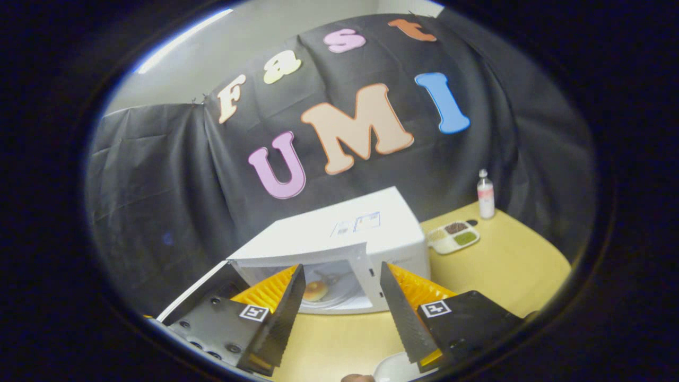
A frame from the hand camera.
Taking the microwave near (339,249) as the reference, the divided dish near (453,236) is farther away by 230mm.
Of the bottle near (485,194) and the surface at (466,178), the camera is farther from the surface at (466,178).
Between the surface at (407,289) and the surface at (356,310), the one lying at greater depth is the surface at (356,310).
